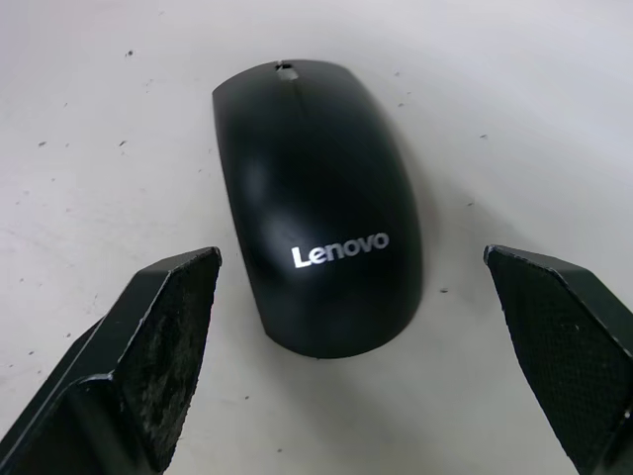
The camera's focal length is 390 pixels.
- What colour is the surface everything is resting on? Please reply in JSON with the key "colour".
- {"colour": "white"}
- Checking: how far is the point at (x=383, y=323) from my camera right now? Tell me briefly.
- The point at (x=383, y=323) sits about 0.11 m away.
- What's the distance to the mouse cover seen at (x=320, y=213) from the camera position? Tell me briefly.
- Approximately 0.11 m.
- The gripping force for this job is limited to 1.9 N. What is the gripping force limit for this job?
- The gripping force limit is 1.9 N.
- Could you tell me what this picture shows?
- A black Lenovo computer mouse lies on a white, speckled surface, with two dark gripper fingers reaching in from the lower corners.
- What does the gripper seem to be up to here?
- It seems to be getting into position to pick up the computer mouse lying between its fingers.
